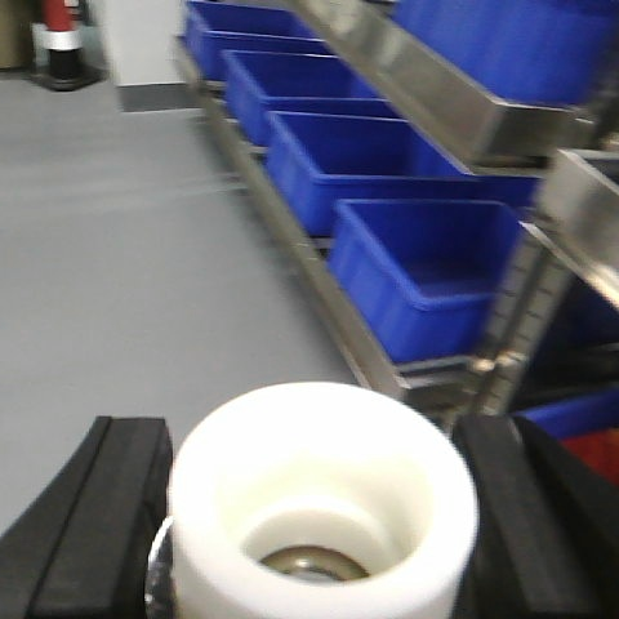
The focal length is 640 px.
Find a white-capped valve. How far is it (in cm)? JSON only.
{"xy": [323, 472], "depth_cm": 11.7}
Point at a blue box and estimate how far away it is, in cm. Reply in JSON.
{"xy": [439, 263], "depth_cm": 154.1}
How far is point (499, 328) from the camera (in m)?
1.074
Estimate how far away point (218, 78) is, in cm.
207.0
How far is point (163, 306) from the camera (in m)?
1.811
